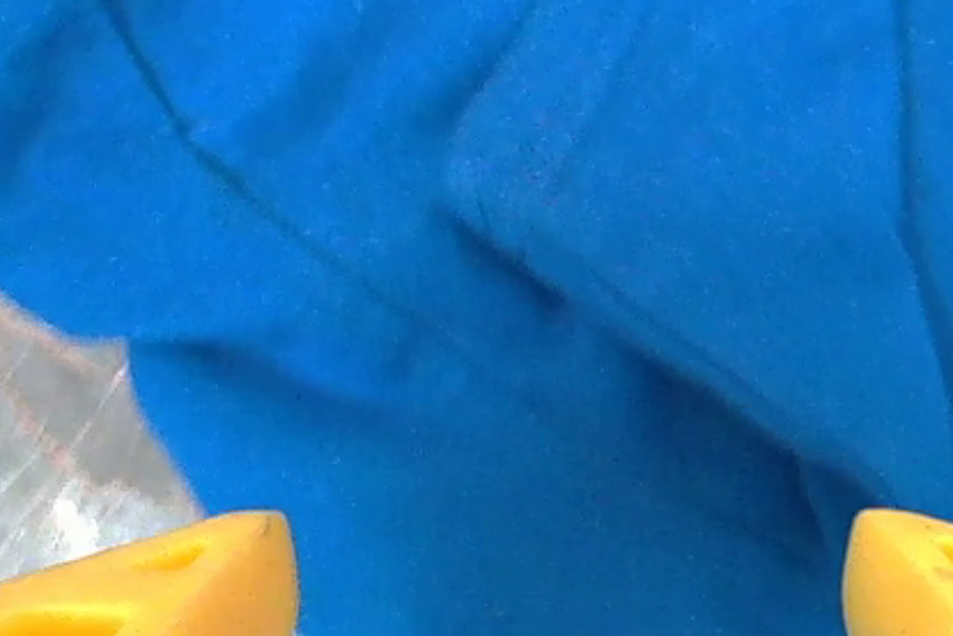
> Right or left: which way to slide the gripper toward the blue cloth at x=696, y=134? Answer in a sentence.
The lateral correction needed for the blue cloth at x=696, y=134 is to the right.
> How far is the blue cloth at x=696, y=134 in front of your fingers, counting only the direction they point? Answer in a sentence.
Along the gripper's pointing direction, the blue cloth at x=696, y=134 lies ahead of the fingertips by 8.6 centimeters.
